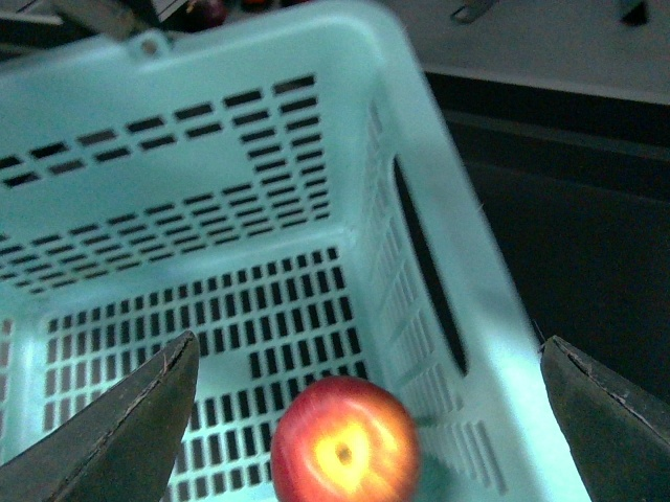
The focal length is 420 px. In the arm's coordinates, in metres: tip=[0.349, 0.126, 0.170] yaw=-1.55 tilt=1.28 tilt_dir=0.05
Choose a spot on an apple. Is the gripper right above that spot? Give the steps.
Apple: pixel (345, 445)
Going straight down, the gripper lands at: (372, 493)
Offset right in the image ≈ -0.012 m
Offset up in the image ≈ 0.021 m
Image right, in the arm's axes = (cos(yaw), sin(yaw)) = (cos(-1.55), sin(-1.55)) = (0.021, -1.000)
Image up, in the arm's axes = (-sin(yaw), cos(yaw)) = (1.000, 0.021)
Move = offset right · image right + offset up · image up = -0.012 · (0.021, -1.000) + 0.021 · (1.000, 0.021) = (0.021, 0.012) m
New position = tip + move = (0.349, 0.126) + (0.021, 0.012) = (0.370, 0.138) m
Distance to move = √(0.021² + 0.012²) = 0.024 m
Lined up (within 0.02 m)? 0.024 ≥ 0.02, so no
